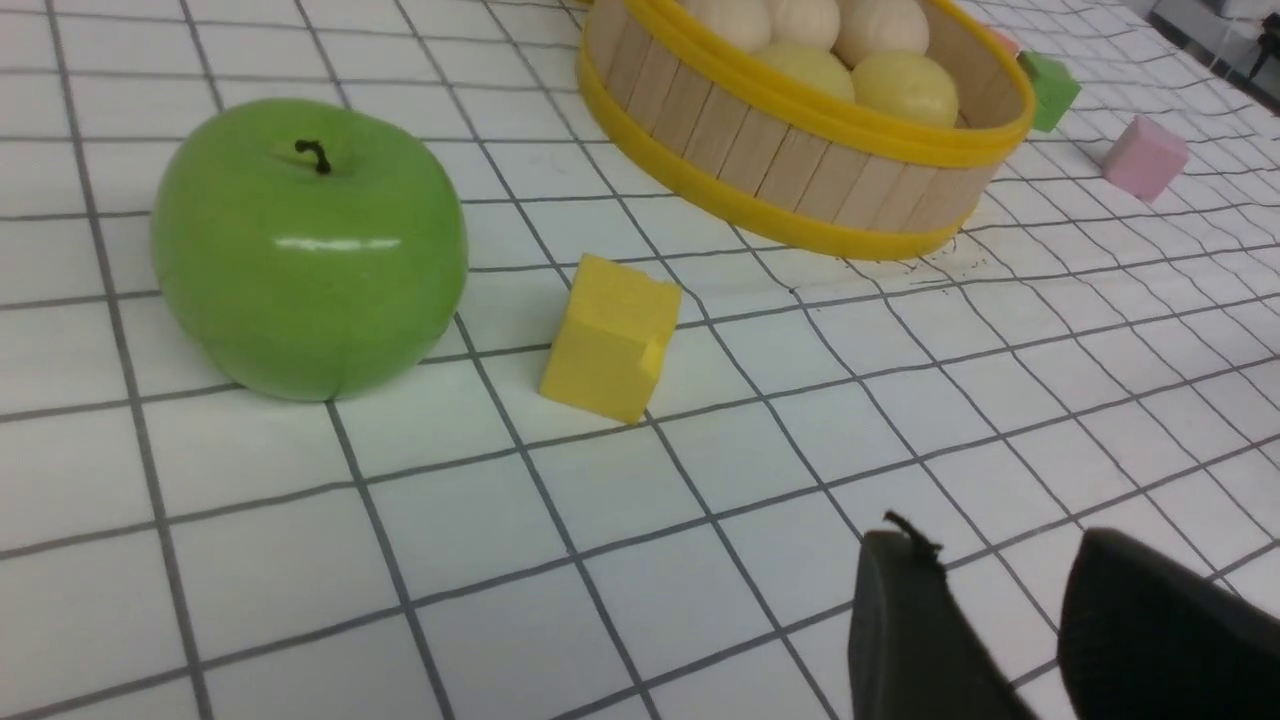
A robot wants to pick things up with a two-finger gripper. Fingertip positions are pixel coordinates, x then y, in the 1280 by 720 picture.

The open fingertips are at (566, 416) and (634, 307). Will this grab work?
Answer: Yes

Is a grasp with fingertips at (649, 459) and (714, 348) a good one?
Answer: No

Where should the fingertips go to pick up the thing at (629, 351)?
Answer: [[519, 329], [684, 384]]

